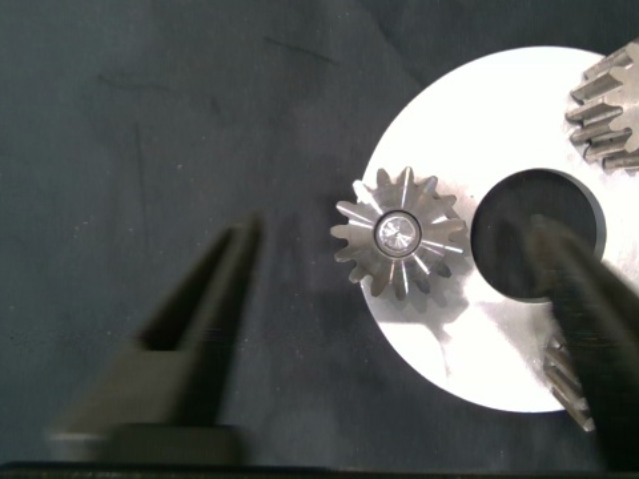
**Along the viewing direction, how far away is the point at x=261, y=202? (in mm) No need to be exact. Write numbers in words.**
one hundred seventy-three millimetres

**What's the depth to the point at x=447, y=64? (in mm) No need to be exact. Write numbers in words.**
one hundred fifty-nine millimetres

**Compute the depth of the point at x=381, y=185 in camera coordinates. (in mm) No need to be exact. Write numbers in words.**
one hundred twenty-seven millimetres

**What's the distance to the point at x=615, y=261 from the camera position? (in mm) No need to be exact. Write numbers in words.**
one hundred fifty-one millimetres

